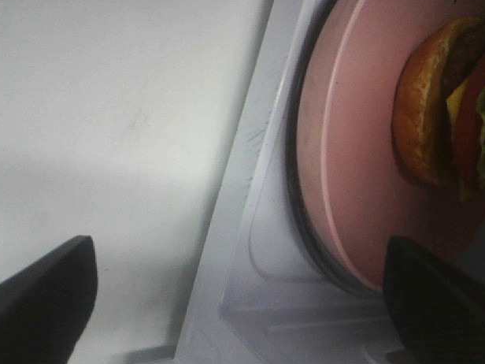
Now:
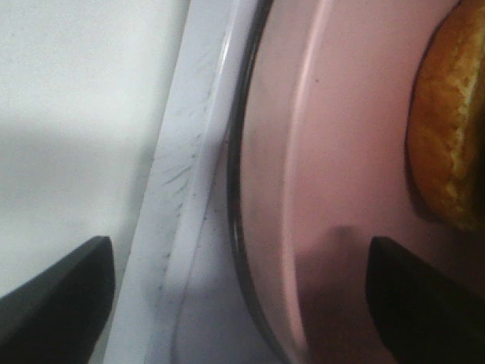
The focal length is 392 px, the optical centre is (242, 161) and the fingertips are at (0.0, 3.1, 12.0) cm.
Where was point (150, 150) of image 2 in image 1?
[235, 121]
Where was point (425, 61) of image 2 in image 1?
[403, 74]
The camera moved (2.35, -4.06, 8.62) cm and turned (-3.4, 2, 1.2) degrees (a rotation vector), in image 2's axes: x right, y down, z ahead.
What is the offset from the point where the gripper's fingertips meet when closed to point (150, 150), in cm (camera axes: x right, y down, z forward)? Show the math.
Same point in image 1: (235, 121)
Lens distortion: small
Corrected for the turn = (235, 121) rotated by (3.4, -2, -1.2) degrees = (220, 98)
Shift in x = 220 - 150 = 70 px
Pixels from centre = 220 - 242 = -22 px
Depth = (focal length × move right - pixels from centre × move ahead) / shift = (392 × 2.35 - (-22) × 8.62) / 70 = (921.2 - (-189.64)) / 70 = 1110.84 / 70 = 15.9 cm
Right of the camera = (x - centre x) × depth / focal length = (150 - 242) × 15.9 / 392 = -3.7 cm
Down from the camera = (y - centre y) × depth / focal length = (150 - 161) × 15.9 / 392 = -0.4 cm
Offset = (right, down, depth) - fingertips = (-3.7, -0.4, 15.9) - (0.0, 3.1, 12.0) = (-3.7, -3.5, 3.9) cm
Between the fingers? no
